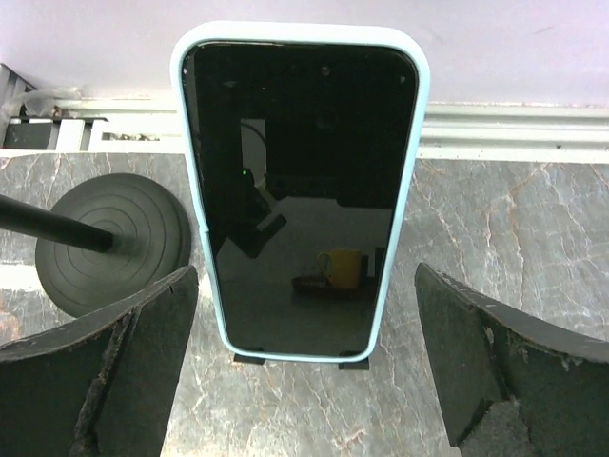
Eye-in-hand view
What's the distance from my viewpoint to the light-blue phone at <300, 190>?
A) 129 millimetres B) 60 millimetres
A
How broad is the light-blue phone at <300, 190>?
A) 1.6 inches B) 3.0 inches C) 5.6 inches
B
